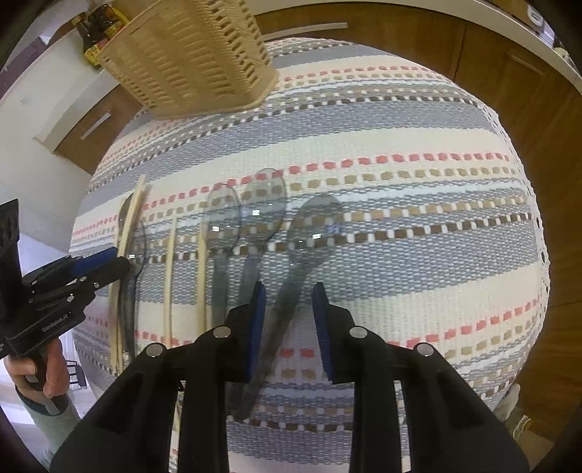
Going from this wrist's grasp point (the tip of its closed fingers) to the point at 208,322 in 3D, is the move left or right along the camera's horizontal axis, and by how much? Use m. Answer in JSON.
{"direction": "left", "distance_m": 0.059}

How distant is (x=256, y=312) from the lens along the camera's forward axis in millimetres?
94

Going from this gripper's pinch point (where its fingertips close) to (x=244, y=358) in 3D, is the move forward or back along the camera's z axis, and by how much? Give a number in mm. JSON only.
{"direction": "back", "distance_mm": 61}

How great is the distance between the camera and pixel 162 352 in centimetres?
6.3

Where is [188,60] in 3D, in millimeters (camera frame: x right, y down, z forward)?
(-90, -155, 135)

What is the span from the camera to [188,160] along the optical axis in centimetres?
19.6

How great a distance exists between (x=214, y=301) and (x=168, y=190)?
0.120m

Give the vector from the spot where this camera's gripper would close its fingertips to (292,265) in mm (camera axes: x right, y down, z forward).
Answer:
(0, -18, 13)

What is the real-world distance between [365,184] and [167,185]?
0.180 metres

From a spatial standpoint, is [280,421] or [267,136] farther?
[267,136]

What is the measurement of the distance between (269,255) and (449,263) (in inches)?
4.72

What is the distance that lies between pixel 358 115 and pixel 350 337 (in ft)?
0.552

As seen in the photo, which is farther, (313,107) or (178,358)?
(313,107)

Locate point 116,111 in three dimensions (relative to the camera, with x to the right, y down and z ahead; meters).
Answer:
(-0.372, -0.268, 0.313)

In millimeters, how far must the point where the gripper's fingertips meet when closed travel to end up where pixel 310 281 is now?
16

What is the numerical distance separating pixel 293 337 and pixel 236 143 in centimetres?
16.4

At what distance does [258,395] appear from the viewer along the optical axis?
12.1 cm

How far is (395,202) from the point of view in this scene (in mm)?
137

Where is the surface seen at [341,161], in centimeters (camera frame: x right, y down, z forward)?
(3.7, -5.5, 15.4)

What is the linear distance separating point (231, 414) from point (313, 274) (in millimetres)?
120

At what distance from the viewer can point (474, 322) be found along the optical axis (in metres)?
0.101

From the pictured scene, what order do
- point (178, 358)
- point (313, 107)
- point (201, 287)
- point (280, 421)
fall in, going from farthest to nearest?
point (313, 107) → point (201, 287) → point (280, 421) → point (178, 358)

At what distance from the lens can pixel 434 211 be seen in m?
0.128

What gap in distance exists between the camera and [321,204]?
14.9 cm

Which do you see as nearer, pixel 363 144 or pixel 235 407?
pixel 235 407

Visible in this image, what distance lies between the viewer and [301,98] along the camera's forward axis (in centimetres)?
18.4

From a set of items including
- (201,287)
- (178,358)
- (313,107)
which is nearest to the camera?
(178,358)
